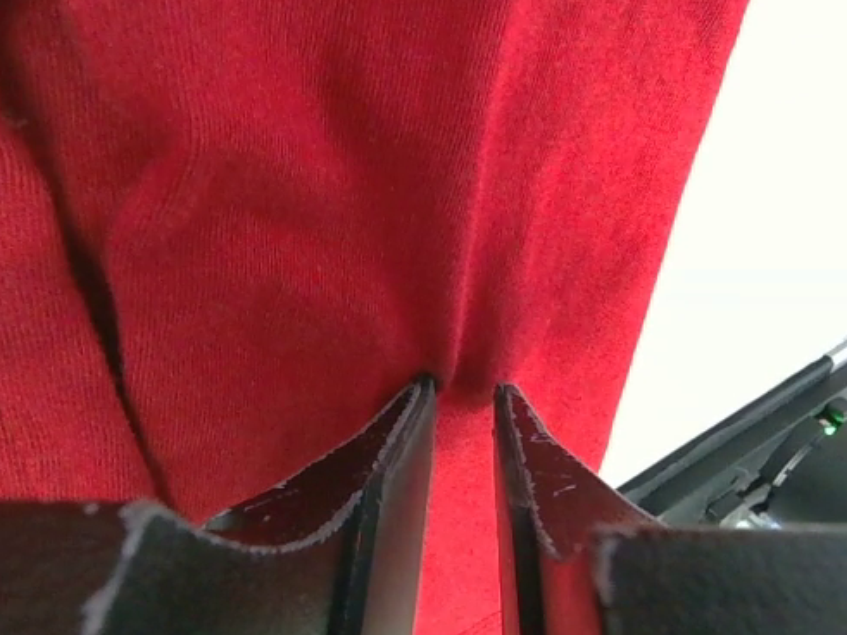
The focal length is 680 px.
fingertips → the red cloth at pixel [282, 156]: 70 mm
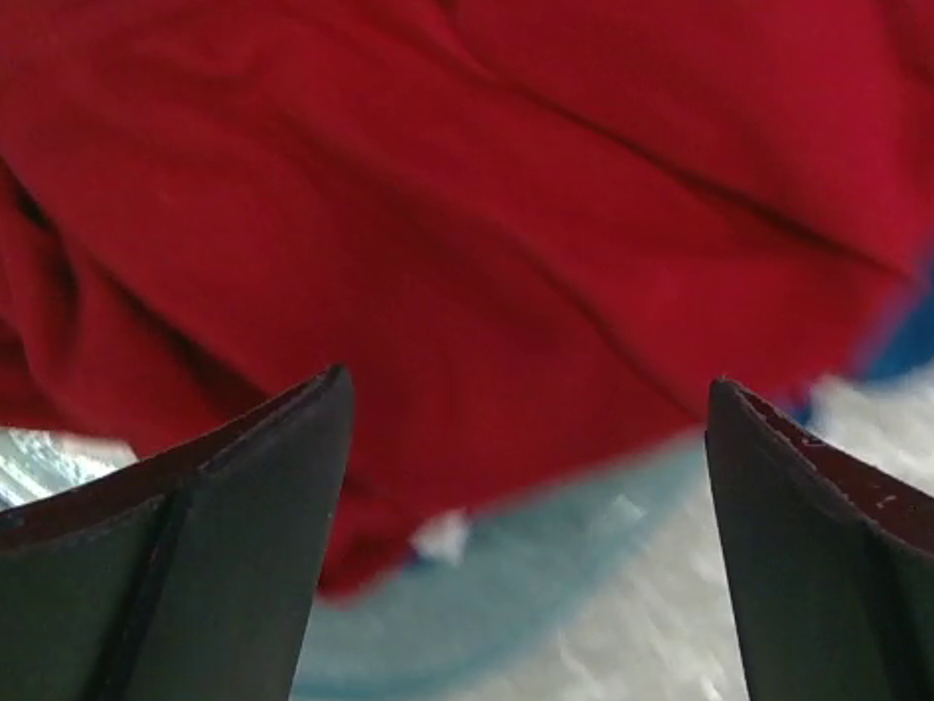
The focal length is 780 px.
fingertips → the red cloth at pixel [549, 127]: 80 mm
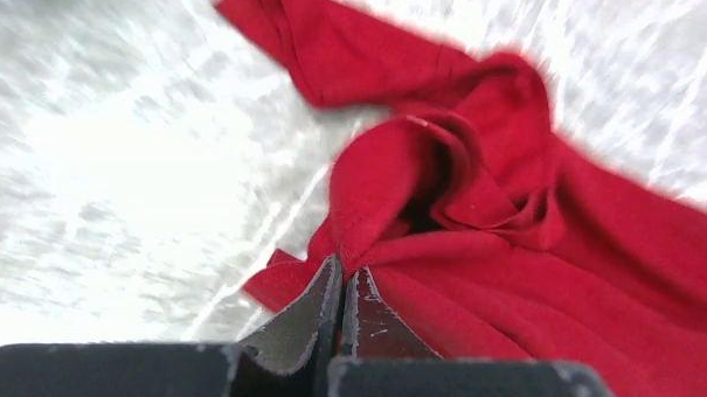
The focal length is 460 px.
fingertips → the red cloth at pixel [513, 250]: 233 mm
